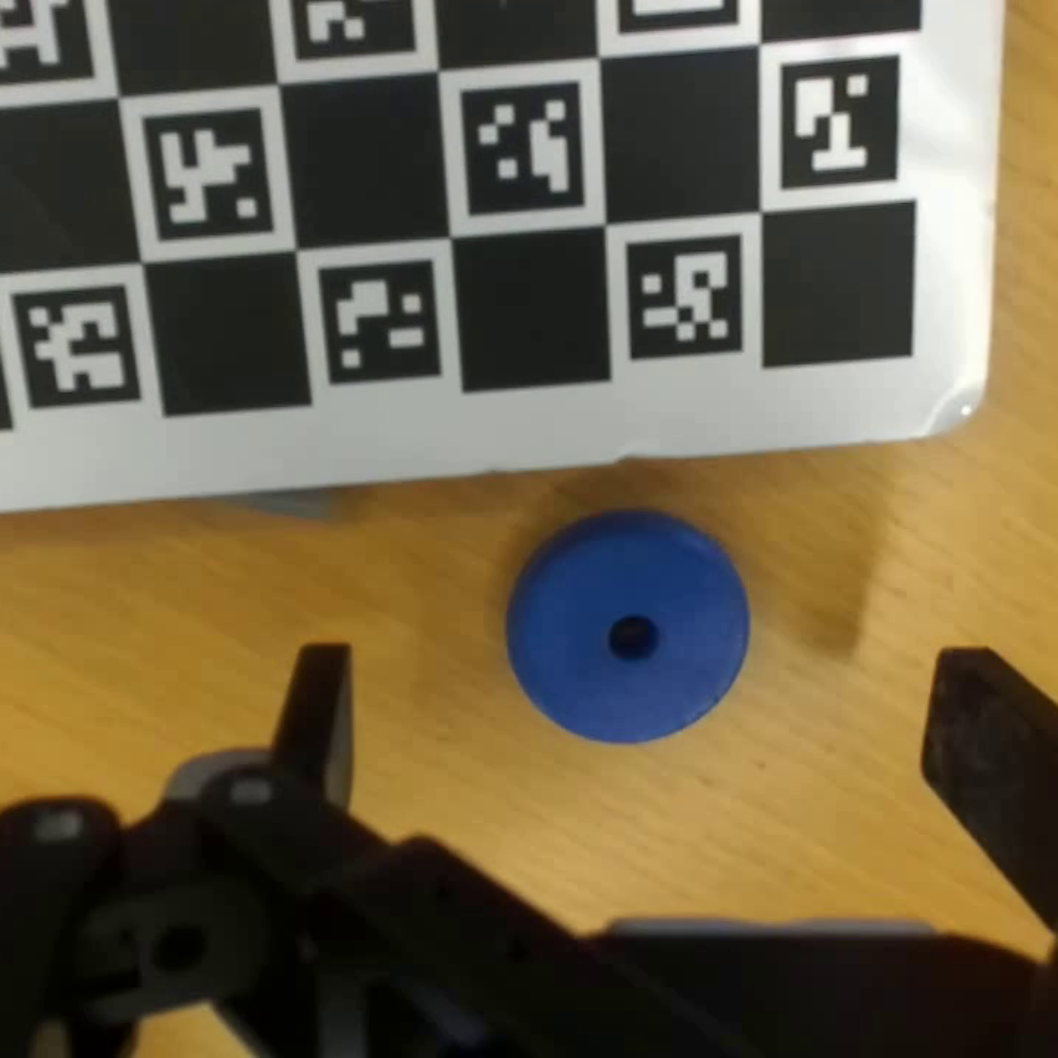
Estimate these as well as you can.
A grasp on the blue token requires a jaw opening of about 37 millimeters.
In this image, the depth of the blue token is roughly 166 millimeters.
